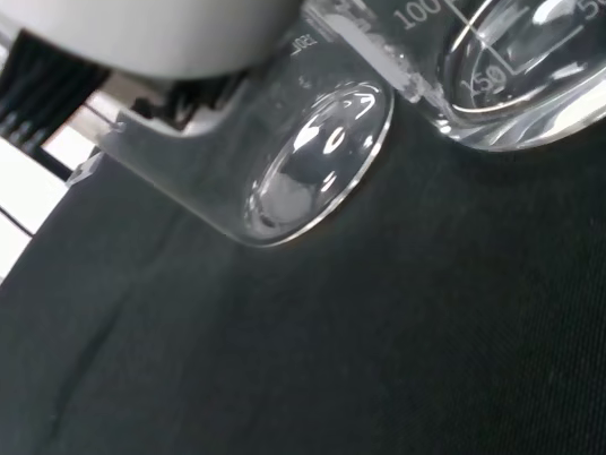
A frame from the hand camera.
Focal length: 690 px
- which one closer to camera, point (248,334) or point (98,222)?
A) point (248,334)
B) point (98,222)
- A
- please estimate depth for point (357,254)
A) 118.1 cm
B) 59.6 cm
C) 15.2 cm
D) 30.1 cm
- C
- Give me the direct distance from point (349,294) to point (98,222).
A) 47.5 cm
B) 23.1 cm
C) 201.5 cm
D) 97.8 cm
- B
- Is it point (192,444) or point (509,282) that's closer to the camera?
A) point (509,282)
B) point (192,444)
- A
- How far does the camera sit from point (319,377)?
A) 59.3 cm
B) 13.7 cm
C) 6.6 cm
D) 28.5 cm
- B
- depth of point (349,294)
A) 28.3 cm
B) 14.5 cm
C) 55.3 cm
- B
- how far between point (319,377) and point (192,444)
A) 4.0 cm
B) 32.3 cm
C) 8.0 cm
D) 16.1 cm
- A
- Any idea how far point (248,334) is from point (509,282)?
A) 7.4 cm
B) 10.9 cm
C) 5.0 cm
- A
